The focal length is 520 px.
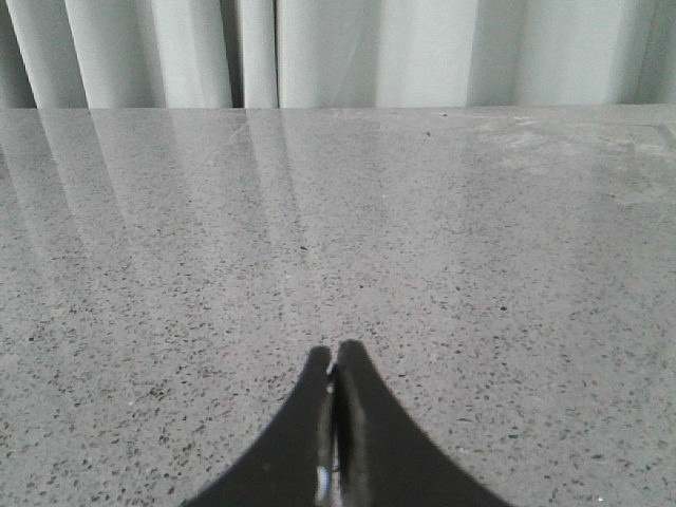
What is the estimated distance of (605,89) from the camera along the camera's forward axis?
1.980ft

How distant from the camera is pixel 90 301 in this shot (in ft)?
0.93

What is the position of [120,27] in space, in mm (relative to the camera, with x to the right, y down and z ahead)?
(-265, -265, 652)

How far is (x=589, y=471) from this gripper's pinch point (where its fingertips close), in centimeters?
11.5

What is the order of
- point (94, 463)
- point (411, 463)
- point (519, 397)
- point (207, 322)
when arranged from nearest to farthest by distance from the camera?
point (411, 463) < point (94, 463) < point (519, 397) < point (207, 322)

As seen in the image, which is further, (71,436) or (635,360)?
(635,360)

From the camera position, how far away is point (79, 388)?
0.23 meters

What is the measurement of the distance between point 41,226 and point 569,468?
357 millimetres

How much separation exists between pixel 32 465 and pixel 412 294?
0.602 ft

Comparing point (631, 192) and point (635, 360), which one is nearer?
point (635, 360)

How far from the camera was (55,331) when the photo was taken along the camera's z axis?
10.32 inches

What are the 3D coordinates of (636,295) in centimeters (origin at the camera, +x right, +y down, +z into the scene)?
(15.5, 2.8, 27.0)

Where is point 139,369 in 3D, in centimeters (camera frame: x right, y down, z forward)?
(-8.7, 5.7, 23.4)

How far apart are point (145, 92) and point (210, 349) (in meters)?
0.55

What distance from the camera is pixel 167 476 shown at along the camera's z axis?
185mm

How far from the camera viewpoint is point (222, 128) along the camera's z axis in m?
0.58

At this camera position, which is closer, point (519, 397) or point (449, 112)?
point (519, 397)

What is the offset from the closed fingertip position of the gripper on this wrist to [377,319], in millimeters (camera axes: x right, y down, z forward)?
(19, 7, 144)

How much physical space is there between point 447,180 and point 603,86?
0.31m

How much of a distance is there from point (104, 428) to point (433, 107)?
528 mm

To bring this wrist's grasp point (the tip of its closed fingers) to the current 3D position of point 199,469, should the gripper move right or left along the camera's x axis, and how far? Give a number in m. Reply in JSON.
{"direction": "left", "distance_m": 0.051}

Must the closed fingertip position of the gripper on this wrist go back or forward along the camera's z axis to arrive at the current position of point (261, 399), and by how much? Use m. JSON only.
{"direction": "forward", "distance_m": 0.099}

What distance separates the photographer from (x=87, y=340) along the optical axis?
25.4 centimetres

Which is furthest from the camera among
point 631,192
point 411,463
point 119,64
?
point 119,64

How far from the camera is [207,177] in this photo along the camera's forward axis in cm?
44.7

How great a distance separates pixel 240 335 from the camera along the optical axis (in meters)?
0.25

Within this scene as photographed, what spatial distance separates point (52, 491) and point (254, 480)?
15.5cm
